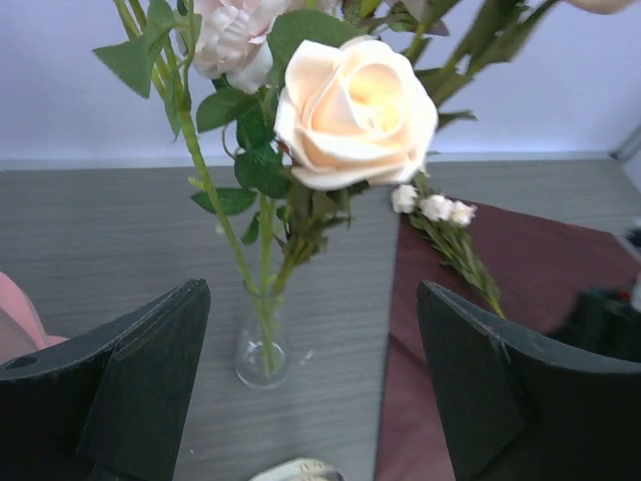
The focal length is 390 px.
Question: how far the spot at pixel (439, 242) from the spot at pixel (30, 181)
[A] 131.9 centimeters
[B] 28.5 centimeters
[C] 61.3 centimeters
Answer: C

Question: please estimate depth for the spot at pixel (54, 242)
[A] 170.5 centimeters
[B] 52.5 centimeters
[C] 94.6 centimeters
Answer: B

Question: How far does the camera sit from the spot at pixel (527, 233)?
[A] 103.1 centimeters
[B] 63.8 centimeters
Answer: B

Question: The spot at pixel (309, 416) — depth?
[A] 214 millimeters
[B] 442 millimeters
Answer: B

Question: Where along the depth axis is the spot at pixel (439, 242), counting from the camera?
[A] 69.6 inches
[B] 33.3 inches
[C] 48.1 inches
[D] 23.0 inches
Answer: D

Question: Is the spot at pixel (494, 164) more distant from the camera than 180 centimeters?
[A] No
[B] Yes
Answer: A

